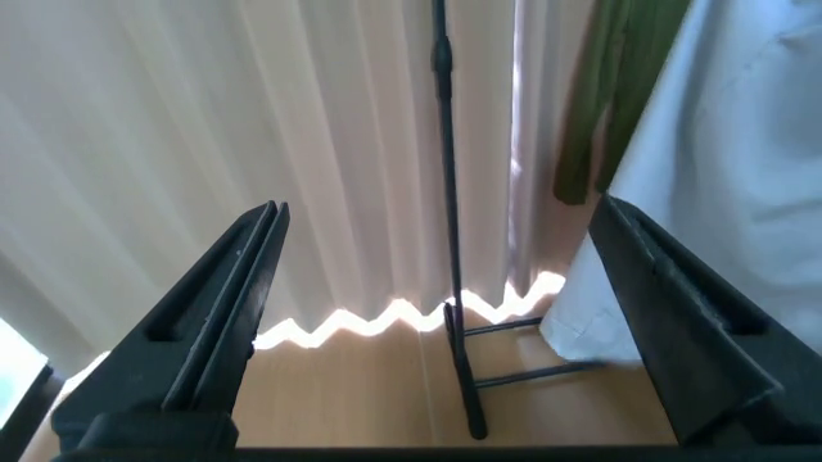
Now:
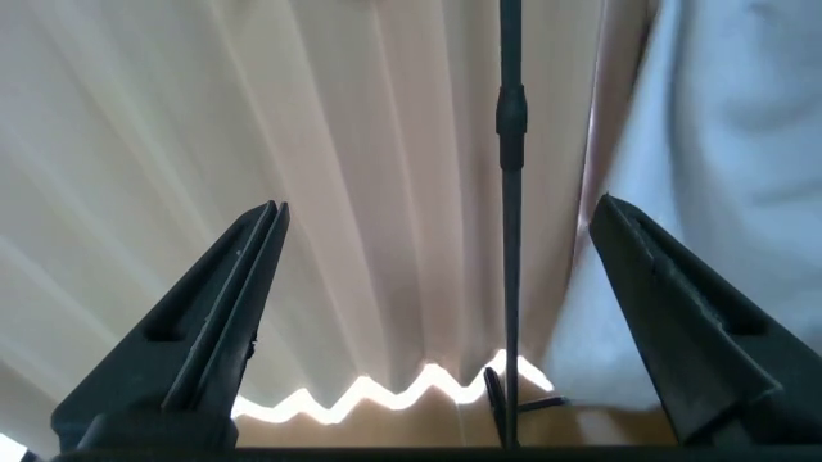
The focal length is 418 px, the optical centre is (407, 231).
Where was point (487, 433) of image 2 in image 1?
[444, 357]
